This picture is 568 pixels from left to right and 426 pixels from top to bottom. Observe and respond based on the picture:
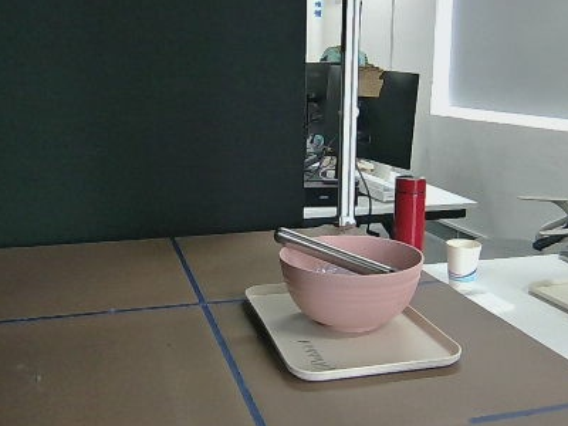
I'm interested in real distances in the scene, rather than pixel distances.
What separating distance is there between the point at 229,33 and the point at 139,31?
18.5 cm

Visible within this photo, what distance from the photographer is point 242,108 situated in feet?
4.59

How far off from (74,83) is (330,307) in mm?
751

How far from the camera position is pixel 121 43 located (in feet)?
4.25

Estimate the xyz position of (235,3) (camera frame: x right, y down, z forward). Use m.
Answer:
(-0.102, -0.437, 1.350)

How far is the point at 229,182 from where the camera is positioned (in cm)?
141.6

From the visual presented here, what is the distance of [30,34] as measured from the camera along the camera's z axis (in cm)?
124.5

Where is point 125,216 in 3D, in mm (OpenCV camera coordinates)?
(-329, 7, 1359)

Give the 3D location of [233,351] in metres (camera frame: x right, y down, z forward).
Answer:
(-0.063, 0.174, 0.830)

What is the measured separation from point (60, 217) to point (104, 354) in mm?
574

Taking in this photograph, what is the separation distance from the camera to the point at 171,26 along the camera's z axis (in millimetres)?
1319

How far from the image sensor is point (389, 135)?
2.23 meters

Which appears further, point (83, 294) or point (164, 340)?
point (83, 294)

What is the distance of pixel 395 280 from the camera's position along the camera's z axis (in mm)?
826

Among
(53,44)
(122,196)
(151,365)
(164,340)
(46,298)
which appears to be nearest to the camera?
(151,365)

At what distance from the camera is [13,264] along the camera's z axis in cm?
117.0

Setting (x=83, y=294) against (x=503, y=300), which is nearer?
(x=83, y=294)

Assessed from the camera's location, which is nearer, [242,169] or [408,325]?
[408,325]

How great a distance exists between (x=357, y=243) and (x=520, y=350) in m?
0.27

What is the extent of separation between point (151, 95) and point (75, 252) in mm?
348

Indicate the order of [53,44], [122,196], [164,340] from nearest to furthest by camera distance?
[164,340] < [53,44] < [122,196]

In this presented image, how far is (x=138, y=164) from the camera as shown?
4.426 feet

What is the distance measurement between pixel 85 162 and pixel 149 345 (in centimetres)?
59.1
